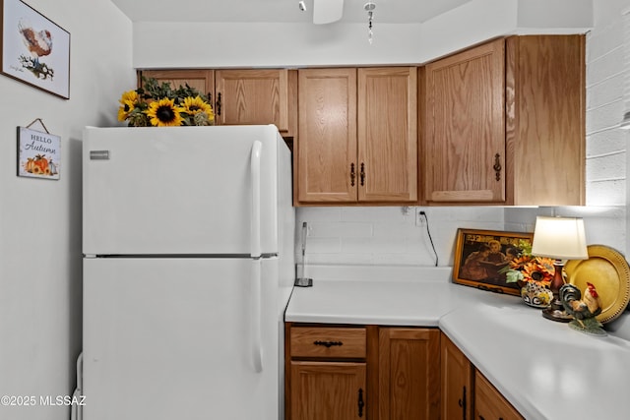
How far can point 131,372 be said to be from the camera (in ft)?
4.28

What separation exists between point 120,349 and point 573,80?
2.29 metres

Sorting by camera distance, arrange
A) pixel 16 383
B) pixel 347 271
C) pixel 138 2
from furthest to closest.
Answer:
pixel 347 271, pixel 138 2, pixel 16 383

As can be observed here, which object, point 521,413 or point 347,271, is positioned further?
point 347,271

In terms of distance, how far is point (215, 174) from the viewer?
1.31 metres

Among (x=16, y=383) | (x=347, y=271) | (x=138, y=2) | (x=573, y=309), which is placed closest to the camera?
(x=16, y=383)

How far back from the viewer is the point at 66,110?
136 cm

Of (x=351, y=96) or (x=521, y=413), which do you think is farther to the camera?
(x=351, y=96)

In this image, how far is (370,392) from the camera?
1514 millimetres

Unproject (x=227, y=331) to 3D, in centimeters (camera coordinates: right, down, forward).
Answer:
(-35, 49, 131)

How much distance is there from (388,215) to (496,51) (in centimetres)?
108

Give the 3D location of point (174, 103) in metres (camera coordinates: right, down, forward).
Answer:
(-0.64, -0.48, 1.50)

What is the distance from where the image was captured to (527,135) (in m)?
1.51

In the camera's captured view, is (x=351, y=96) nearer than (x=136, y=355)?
No

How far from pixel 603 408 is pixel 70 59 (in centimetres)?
215

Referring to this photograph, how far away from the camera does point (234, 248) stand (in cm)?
131

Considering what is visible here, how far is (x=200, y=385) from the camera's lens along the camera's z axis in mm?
1306

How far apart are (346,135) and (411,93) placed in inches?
17.2

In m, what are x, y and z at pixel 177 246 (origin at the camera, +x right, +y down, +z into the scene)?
(-0.55, 0.15, 1.31)

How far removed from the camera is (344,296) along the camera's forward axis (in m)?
1.82

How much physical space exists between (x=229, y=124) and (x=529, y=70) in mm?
1524

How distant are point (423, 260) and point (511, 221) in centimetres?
57

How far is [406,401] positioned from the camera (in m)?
1.49
